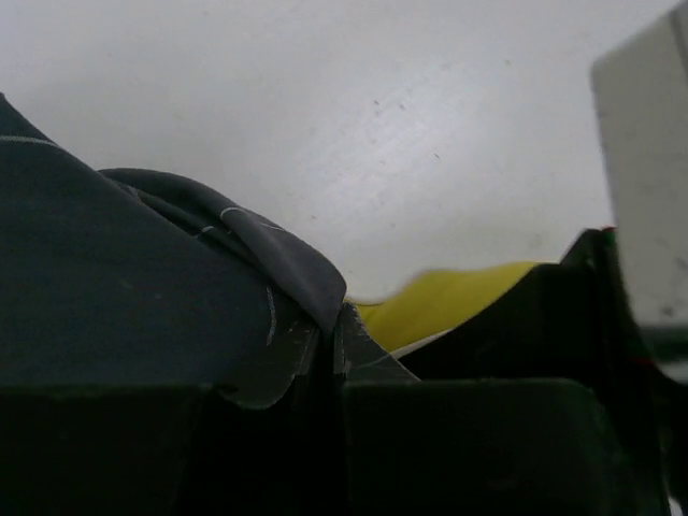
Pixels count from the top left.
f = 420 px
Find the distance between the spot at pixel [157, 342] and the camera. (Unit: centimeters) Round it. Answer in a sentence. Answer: From the viewpoint of this photo, the spot at pixel [157, 342] is 14 cm away.
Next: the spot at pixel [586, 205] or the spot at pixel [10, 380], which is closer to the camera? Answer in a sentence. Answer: Between the spot at pixel [10, 380] and the spot at pixel [586, 205], the nearer to the camera turns out to be the spot at pixel [10, 380].
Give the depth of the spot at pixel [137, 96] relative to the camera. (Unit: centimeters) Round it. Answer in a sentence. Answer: The spot at pixel [137, 96] has a depth from the camera of 30 cm.
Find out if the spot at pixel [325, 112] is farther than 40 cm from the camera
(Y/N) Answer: N
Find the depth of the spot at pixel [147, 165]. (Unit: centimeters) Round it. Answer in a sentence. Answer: In this image, the depth of the spot at pixel [147, 165] is roughly 30 cm.
